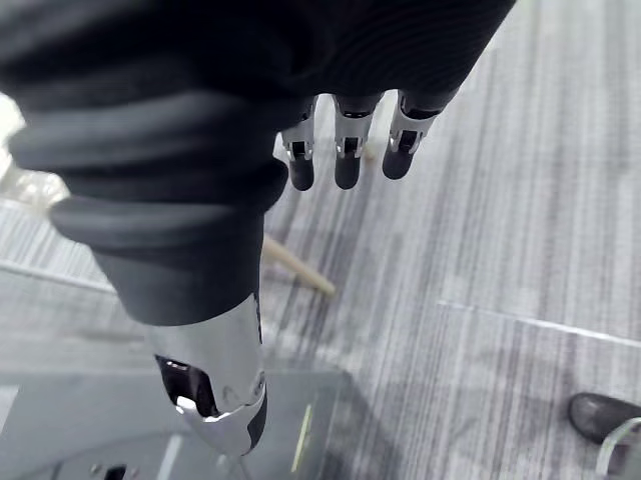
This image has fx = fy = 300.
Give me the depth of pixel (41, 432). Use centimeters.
16.6

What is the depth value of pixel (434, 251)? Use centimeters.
60.9

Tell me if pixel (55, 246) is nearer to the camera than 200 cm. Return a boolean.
true

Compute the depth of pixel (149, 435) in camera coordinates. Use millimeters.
225

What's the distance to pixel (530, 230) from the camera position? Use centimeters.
55.1

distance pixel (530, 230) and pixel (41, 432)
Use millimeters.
687

